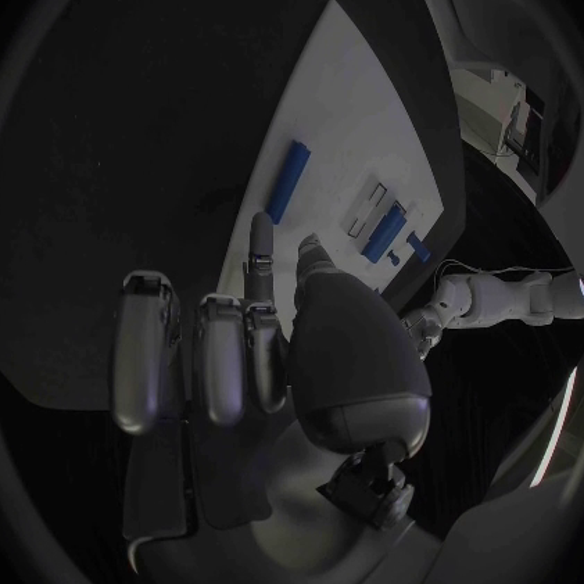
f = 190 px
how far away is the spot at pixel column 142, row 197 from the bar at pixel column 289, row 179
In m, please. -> 0.104 m
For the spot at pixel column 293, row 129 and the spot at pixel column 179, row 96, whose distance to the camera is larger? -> The spot at pixel column 293, row 129
